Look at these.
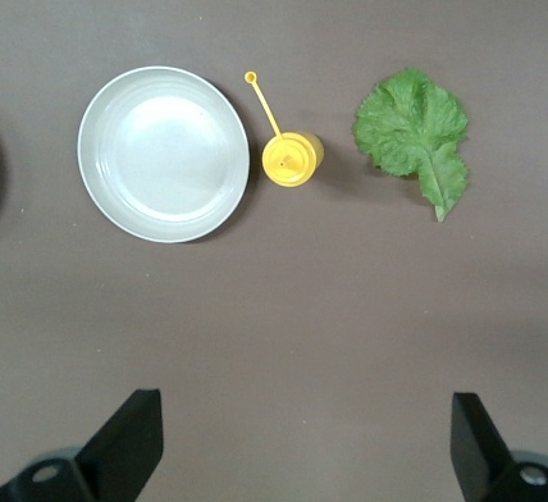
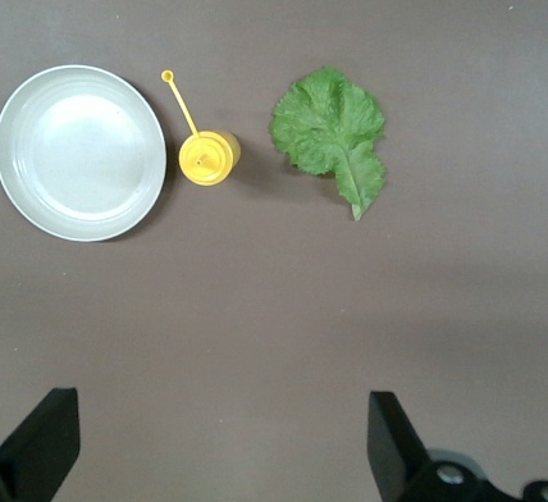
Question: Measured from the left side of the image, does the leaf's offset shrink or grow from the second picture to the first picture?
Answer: Grow.

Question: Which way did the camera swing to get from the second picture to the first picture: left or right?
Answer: Left.

